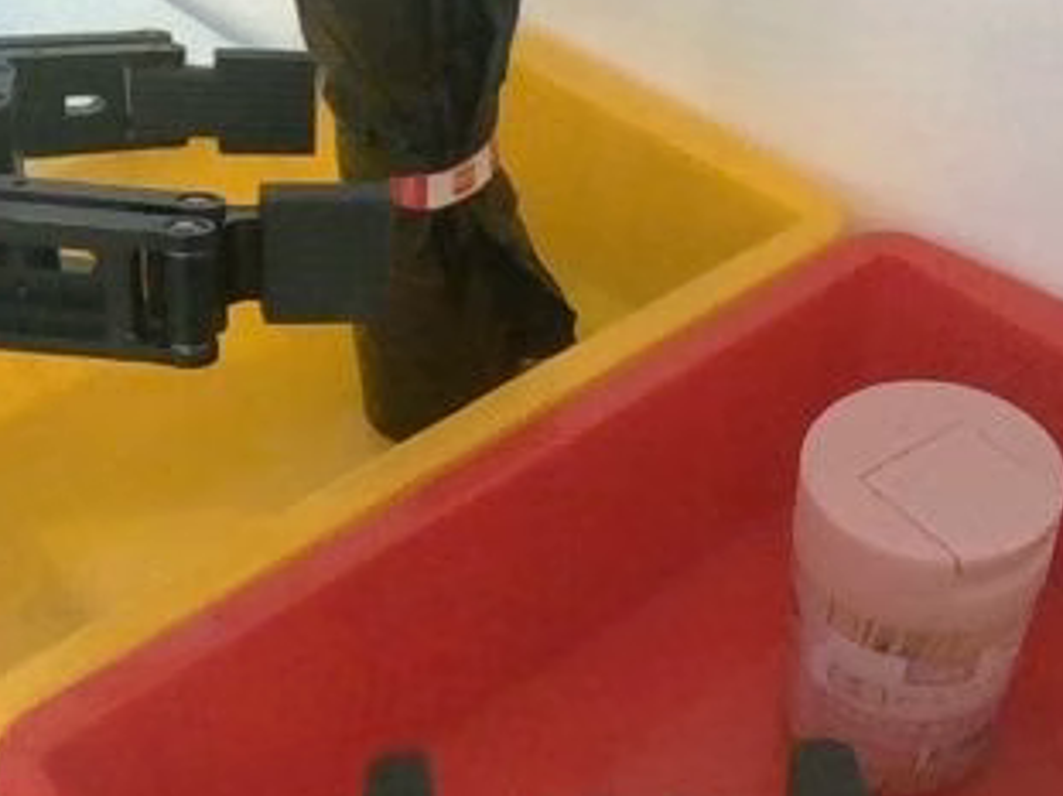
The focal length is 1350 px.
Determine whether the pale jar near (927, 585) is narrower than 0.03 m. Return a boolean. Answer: false
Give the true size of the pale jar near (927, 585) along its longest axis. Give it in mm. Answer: 86 mm
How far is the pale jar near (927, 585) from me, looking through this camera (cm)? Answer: 24.0 cm
